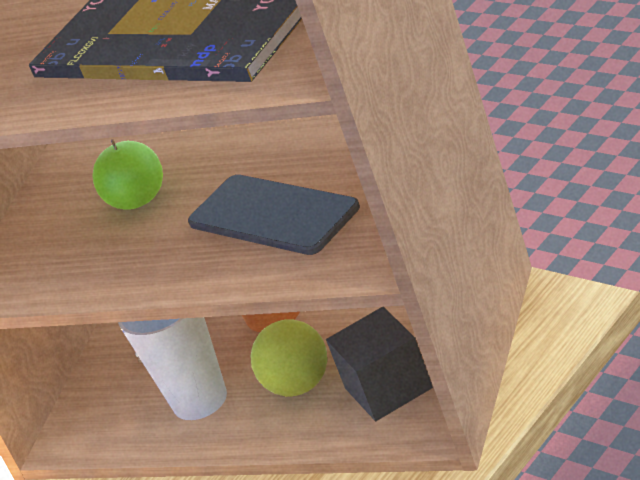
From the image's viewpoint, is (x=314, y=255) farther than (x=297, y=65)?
Yes

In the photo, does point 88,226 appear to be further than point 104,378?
No

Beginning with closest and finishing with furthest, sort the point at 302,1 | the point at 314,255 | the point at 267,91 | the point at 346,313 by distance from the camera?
the point at 302,1, the point at 267,91, the point at 314,255, the point at 346,313

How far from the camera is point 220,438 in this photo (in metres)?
1.571

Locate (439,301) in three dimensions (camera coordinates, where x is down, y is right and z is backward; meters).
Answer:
(0.048, 0.093, -1.405)

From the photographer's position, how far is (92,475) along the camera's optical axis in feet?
5.239

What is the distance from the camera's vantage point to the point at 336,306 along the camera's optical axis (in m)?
1.386

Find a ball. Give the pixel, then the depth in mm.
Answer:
(289,357), 1543 mm

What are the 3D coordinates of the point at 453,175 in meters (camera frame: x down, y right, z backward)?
(-0.052, 0.107, -1.458)

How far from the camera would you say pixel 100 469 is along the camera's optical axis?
158.8 centimetres

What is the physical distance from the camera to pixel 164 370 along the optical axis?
156.0cm

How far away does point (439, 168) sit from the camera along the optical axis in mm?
1427

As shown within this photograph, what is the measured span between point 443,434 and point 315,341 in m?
0.145

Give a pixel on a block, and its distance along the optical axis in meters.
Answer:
(379,363), 1.502 meters

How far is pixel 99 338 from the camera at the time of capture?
1742 millimetres

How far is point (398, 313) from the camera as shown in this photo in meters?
1.634

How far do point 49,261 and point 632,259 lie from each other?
128.4 cm

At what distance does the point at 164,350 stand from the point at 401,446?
21.9cm

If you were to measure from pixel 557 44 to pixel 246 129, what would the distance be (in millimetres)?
1628
